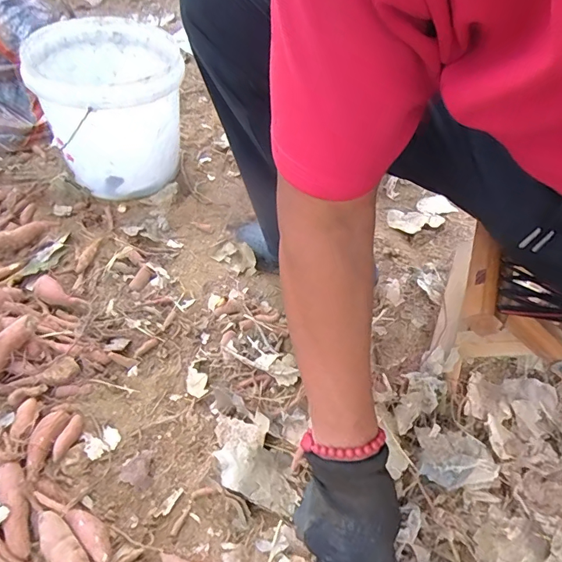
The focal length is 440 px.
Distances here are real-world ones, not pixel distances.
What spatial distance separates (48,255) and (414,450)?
59.1 cm

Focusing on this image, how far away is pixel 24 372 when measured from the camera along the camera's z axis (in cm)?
53.5

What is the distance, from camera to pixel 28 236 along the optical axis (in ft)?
2.267

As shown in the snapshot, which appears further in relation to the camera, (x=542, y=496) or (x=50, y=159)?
(x=50, y=159)

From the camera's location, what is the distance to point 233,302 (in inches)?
25.06

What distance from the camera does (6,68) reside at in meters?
0.908

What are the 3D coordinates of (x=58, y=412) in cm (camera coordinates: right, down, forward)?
(-25.8, 15.2, 50.8)

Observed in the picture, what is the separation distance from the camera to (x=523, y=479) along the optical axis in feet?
1.628

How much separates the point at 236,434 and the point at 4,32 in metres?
0.905

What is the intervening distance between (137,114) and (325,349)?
21.03 inches

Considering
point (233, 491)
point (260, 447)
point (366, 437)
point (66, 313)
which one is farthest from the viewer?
point (66, 313)

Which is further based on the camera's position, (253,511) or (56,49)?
(56,49)

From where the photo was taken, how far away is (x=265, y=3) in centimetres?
39.2

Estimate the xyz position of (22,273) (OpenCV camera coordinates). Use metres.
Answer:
(-0.388, -0.011, 0.654)

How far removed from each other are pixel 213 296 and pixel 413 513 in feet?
1.235

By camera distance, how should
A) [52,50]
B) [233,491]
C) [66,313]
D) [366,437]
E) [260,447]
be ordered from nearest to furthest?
[366,437]
[233,491]
[260,447]
[66,313]
[52,50]

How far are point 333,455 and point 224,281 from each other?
14.71 inches

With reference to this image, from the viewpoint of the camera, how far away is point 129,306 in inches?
24.82

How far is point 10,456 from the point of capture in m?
0.453

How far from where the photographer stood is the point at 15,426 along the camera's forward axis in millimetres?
487

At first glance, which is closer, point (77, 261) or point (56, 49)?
point (77, 261)

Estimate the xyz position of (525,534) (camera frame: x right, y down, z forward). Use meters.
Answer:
(0.249, 0.259, 0.454)

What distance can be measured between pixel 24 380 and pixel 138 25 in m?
0.643
